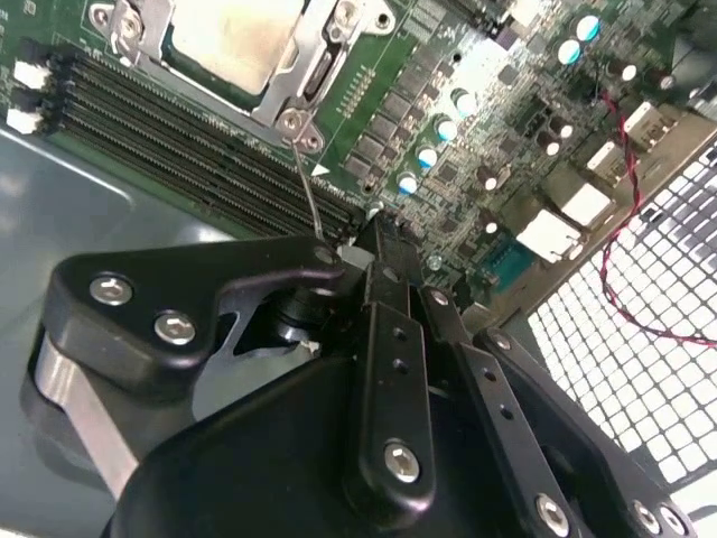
Looking at this photo, what's the depth of pixel (626, 274)? Measure in inches.
Answer:
Around 6.3 inches.
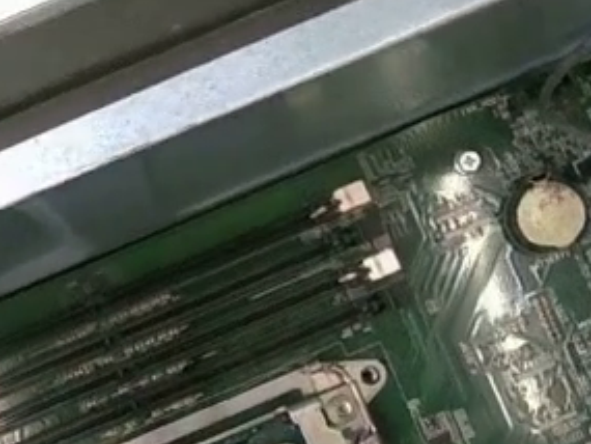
Looking at this photo, what's the depth of pixel (222, 254)? Measure in inches.
Answer:
Around 9.5 inches.
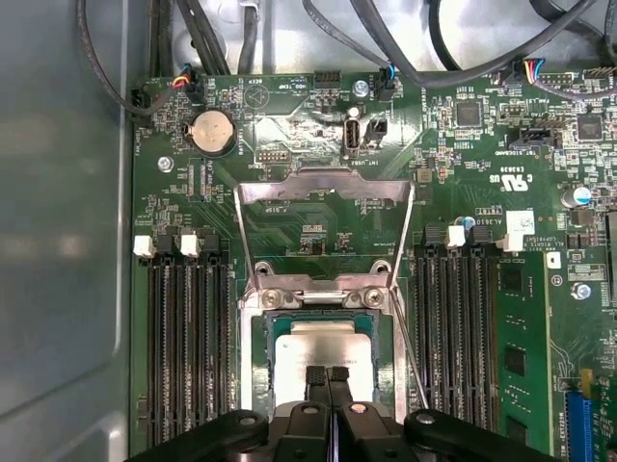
Looking at this photo, what's the depth of pixel (108, 236)? Measure in inches.
Answer:
Around 6.6 inches.
